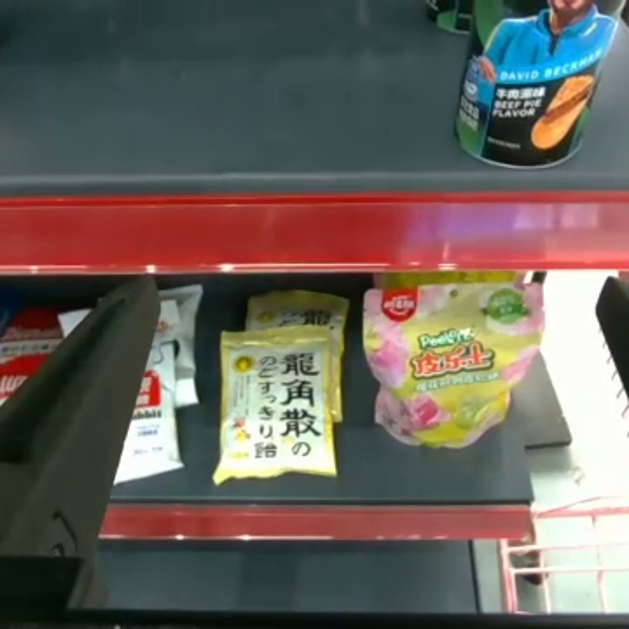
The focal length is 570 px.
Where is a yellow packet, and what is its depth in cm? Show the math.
Position in the image: (282, 385)
Opposite edges: (275, 475), (282, 327)
Size in the image = sqrt((282 - 275)^2 + (475 - 327)^2) = 148 px
Actual size: about 19.3 cm
Distance from the camera = focal length * actual size / size in the image = 570 * 19.3 / 148 = 74.3 cm
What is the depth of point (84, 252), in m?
0.30
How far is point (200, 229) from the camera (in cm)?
29.5
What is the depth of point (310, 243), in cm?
30.0
